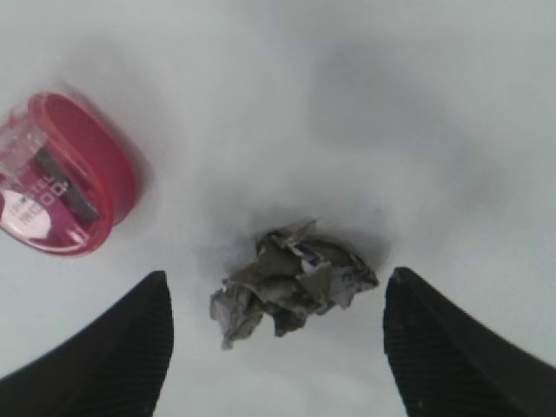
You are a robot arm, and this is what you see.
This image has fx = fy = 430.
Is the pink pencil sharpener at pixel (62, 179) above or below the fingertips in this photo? above
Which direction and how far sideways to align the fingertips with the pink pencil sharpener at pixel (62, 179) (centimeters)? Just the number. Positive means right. -5.5
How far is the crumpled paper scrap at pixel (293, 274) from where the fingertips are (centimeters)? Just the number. 0.5
